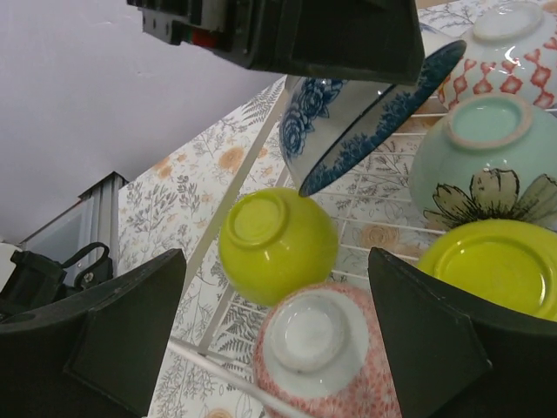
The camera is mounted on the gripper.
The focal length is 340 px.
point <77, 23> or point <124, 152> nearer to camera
point <77, 23>
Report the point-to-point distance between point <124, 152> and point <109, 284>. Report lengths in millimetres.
616
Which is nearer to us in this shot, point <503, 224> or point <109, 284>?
point <109, 284>
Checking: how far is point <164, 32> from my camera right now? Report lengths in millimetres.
108
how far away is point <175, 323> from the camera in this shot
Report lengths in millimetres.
397
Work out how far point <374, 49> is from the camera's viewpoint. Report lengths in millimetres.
115
